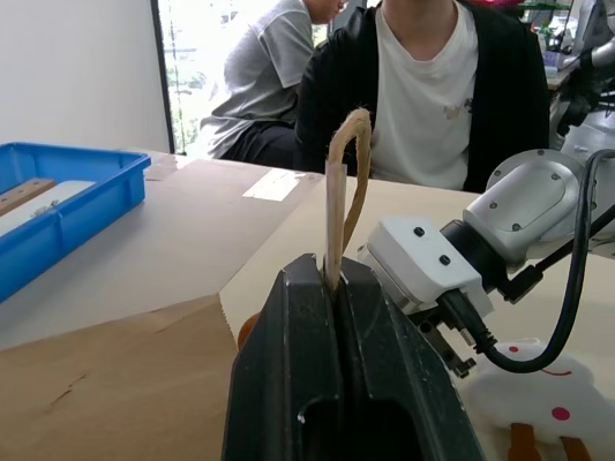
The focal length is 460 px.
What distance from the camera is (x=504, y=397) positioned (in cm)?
27.5

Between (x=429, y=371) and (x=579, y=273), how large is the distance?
0.644 feet

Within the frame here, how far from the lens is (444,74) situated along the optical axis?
895mm

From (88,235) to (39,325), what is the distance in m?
0.15

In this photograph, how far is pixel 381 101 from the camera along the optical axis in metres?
0.92

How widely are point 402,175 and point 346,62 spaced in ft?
0.83

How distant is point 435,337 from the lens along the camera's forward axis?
266 millimetres

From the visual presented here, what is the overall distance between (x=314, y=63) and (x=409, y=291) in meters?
0.79

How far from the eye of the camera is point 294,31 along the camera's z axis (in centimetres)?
142.6

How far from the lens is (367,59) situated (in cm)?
89.9

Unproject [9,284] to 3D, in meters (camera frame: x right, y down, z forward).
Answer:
(-0.275, 0.050, 0.403)

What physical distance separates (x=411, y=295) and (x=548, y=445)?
13.8 centimetres

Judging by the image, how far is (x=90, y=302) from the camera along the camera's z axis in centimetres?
40.5

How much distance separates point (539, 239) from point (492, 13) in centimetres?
80.4

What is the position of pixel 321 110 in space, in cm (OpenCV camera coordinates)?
(2.6, -24.4, 93.5)

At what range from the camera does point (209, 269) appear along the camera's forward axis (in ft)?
1.51

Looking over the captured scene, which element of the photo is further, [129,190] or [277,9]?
[277,9]

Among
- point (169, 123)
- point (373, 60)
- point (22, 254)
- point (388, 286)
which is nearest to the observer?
point (388, 286)

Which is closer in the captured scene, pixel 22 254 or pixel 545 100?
pixel 22 254

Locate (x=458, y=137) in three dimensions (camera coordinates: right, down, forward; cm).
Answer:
(30.2, -18.7, 94.2)

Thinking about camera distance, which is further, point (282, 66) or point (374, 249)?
point (282, 66)

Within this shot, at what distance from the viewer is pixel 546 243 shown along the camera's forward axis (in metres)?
0.27

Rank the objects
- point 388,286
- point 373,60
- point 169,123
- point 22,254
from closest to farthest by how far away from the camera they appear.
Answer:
point 388,286 < point 22,254 < point 373,60 < point 169,123
